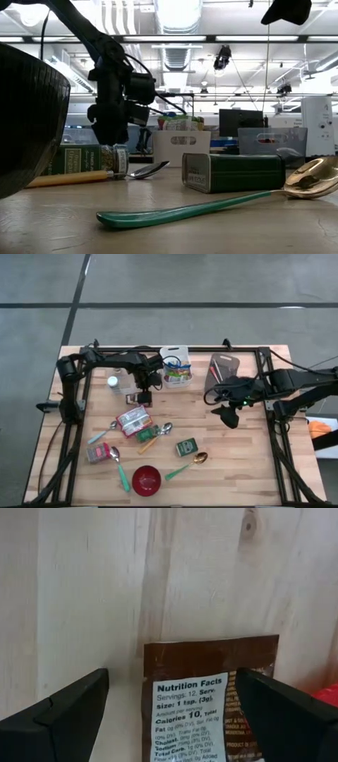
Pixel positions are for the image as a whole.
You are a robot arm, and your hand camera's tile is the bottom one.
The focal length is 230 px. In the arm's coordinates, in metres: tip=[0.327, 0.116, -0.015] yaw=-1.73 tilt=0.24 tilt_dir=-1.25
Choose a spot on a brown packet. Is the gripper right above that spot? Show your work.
Brown packet: at (209, 698)
Where the gripper would land: (172, 677)
Error right in the image: about 0.016 m
Error up in the image: about -0.009 m
Image right, in the arm's axes = (cos(yaw), sin(yaw)) = (cos(-1.73), sin(-1.73)) = (-0.159, -0.987)
Image up, in the arm's axes = (-sin(yaw), cos(yaw)) = (0.987, -0.159)
Move = error right * image right + error up * image up = 0.016 * (-0.159, -0.987) + (-0.009) * (0.987, -0.159) = (-0.011, -0.014) m
Target = tip + move = (0.327, 0.116) + (-0.011, -0.014) = (0.316, 0.102) m
Length of the move = sqrt((-0.011)^2 + (-0.014)^2) = 0.018 m
Lined up (within 0.02 m)? 0.018 < 0.02, so yes
